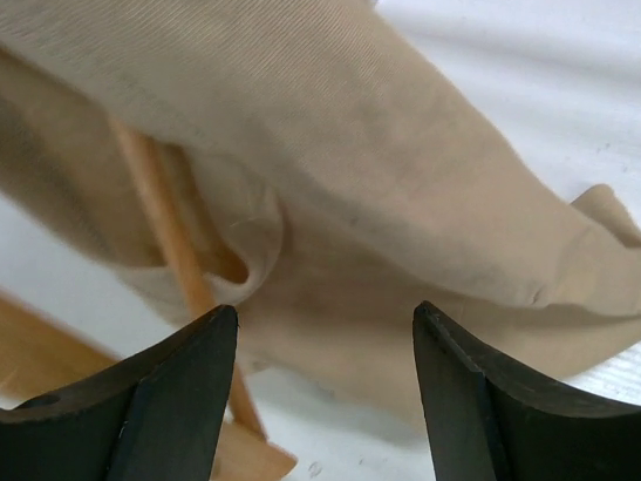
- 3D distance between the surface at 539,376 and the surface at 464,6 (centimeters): 34
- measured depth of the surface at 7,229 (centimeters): 39
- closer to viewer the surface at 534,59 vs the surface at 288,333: surface at 288,333
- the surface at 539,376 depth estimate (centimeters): 9
